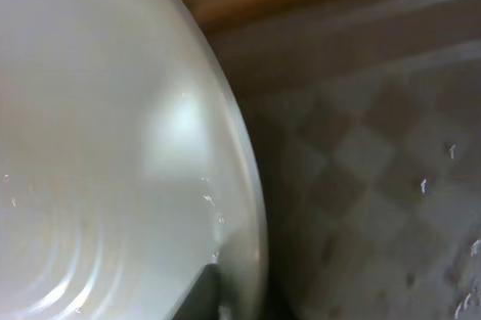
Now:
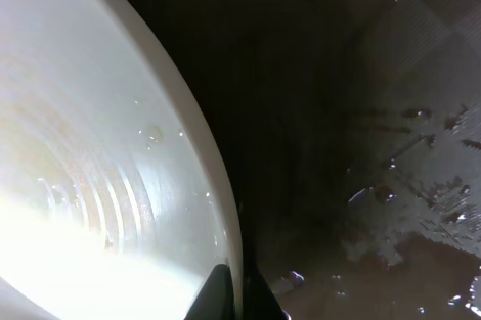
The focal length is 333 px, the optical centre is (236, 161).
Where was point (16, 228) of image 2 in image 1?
out of view
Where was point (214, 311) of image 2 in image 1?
on the gripper
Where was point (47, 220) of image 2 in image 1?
out of view
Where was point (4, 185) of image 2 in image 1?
out of view
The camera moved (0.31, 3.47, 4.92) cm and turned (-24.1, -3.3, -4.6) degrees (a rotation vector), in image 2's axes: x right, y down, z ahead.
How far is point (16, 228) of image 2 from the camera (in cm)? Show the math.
Match in image 1: out of view, so can't triangulate
Depth ≈ 12.3 cm
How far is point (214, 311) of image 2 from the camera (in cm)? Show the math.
Match in image 1: it moves with the camera, so can't triangulate
Depth ≈ 6.7 cm
